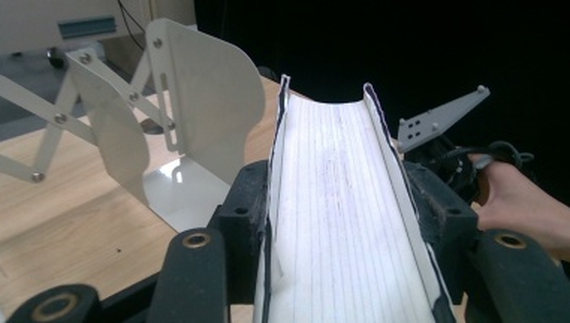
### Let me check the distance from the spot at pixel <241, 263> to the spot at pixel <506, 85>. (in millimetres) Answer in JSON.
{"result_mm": 881}

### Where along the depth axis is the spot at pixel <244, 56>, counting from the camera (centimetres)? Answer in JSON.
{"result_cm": 28.0}

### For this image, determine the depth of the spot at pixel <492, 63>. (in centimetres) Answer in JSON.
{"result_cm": 75.7}

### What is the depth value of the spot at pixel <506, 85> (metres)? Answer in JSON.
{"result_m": 0.747}

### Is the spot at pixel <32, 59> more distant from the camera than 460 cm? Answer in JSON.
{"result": false}

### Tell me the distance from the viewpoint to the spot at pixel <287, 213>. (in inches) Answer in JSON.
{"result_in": 3.7}

